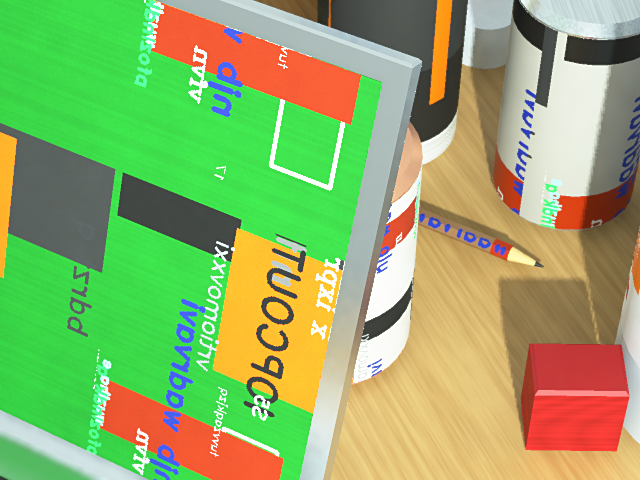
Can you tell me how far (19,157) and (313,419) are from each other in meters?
0.146

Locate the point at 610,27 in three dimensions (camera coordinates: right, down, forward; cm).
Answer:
(11.9, -8.7, 68.7)

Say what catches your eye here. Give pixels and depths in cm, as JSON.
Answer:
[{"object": "cap", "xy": [487, 33], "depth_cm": 83.6}]

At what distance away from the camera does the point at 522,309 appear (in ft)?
2.431

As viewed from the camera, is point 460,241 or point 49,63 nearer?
point 49,63

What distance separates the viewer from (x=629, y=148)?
0.743m

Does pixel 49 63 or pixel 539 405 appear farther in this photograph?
pixel 539 405

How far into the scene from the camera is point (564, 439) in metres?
0.681

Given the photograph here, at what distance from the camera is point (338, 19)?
74.8 centimetres

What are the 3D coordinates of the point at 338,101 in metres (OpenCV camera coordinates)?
(0.006, -0.045, 0.550)

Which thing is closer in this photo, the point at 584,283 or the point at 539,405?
the point at 539,405

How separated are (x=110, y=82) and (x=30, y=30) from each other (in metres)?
0.036

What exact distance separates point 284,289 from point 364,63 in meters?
0.092

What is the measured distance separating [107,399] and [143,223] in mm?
80

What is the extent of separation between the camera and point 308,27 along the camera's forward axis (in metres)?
0.547

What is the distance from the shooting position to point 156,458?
645 mm

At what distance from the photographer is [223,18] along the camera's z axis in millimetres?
559

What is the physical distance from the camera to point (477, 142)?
816 millimetres
